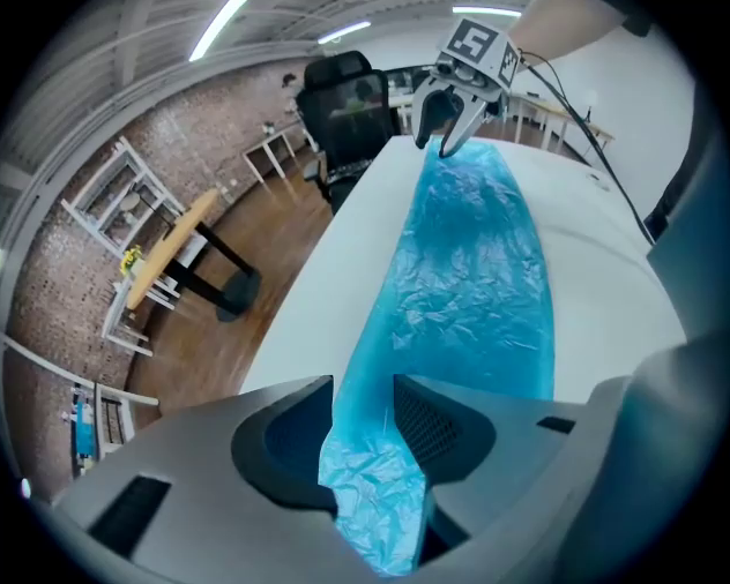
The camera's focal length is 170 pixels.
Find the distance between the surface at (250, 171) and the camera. about 2.64 m
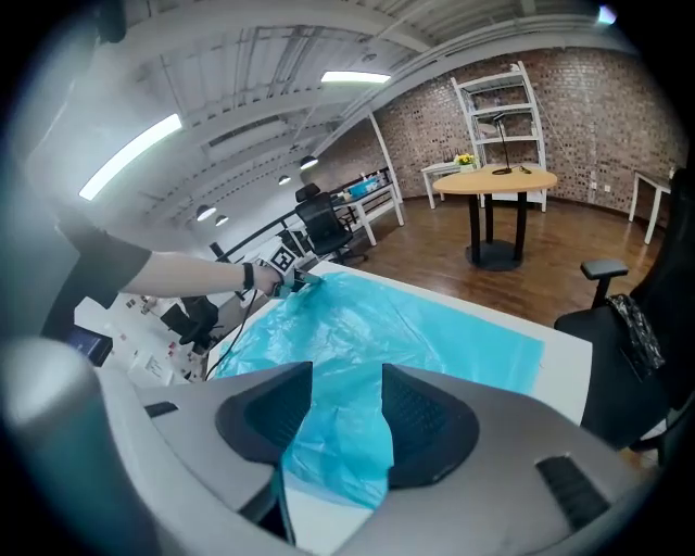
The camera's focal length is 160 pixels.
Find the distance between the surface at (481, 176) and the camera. about 0.95 m
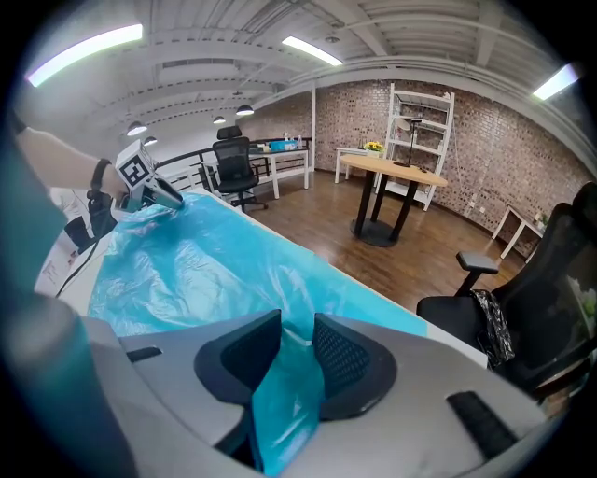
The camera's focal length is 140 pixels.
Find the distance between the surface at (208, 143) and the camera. about 4.51 m
